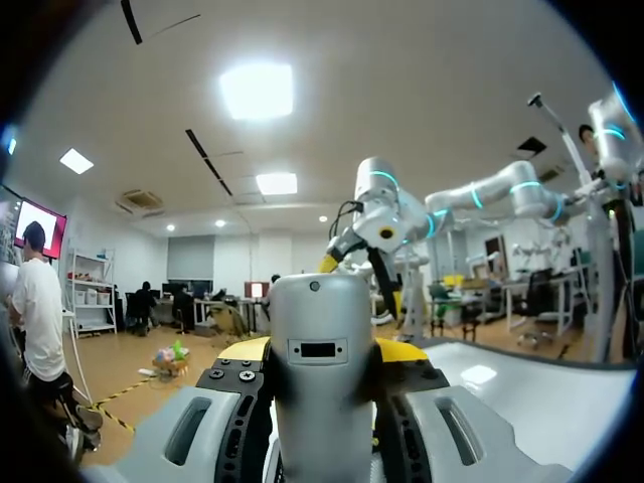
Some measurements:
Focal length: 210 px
Camera-to-spot at pixel 160,159 range?

6.5 feet

Camera-to-spot at pixel 251,305 range?

14.7 feet

Camera-to-spot at pixel 214,235 range?

15.9 feet

